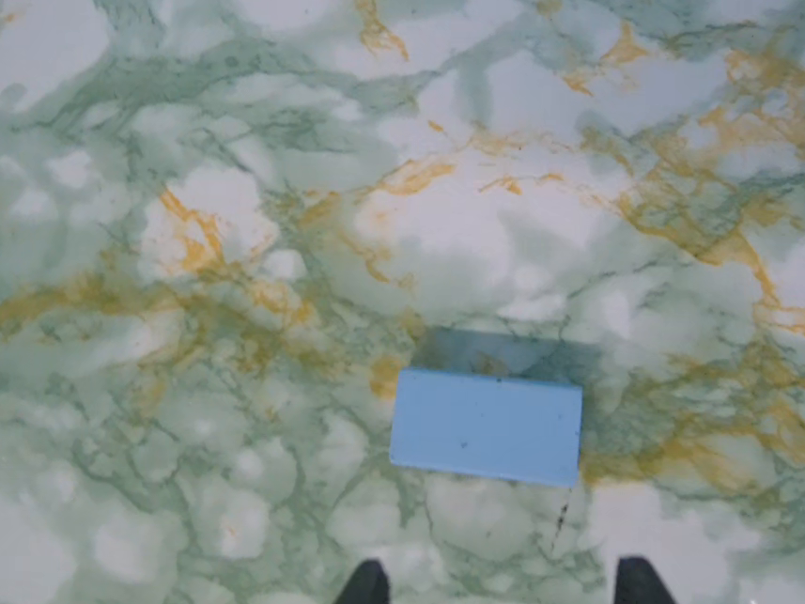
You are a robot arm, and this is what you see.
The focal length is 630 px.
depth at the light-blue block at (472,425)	202 mm
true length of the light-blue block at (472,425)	59 mm
